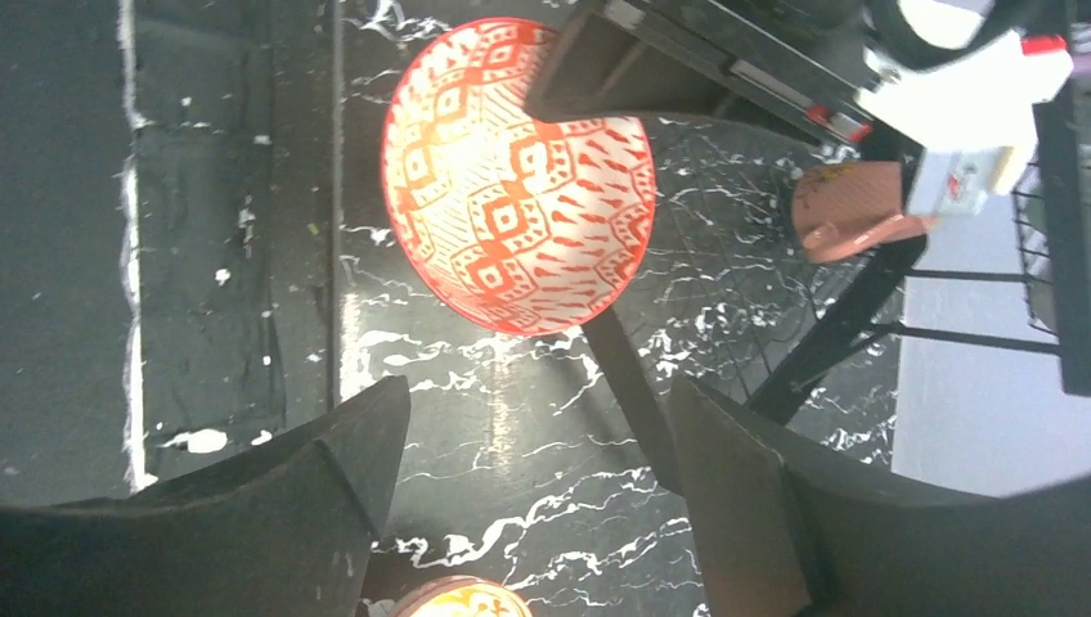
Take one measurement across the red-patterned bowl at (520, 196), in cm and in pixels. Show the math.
Actual span ≈ 11.6 cm
Opposite edges: (408, 71), (618, 293)
Span in pixels = √((618 - 408)² + (293 - 71)²) = 306 px
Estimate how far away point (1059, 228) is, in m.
0.313
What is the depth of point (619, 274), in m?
0.238
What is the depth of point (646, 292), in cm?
46.7
